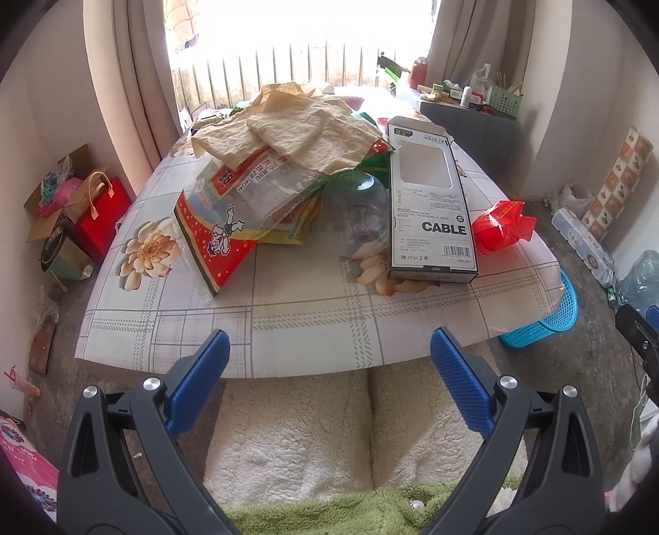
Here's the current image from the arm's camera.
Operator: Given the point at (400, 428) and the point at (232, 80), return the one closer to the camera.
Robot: the point at (400, 428)
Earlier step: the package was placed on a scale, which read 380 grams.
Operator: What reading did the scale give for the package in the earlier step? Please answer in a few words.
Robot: 380 grams
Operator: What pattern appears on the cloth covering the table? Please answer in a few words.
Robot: A plaid pattern with large flowers
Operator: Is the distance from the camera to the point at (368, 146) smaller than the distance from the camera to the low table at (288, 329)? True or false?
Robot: false
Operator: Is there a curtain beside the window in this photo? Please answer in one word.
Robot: Yes
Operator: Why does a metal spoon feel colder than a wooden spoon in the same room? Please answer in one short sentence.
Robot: Metal conducts heat away from the hand faster than wood does.
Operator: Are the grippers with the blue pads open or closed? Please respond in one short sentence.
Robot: The grippers are open.
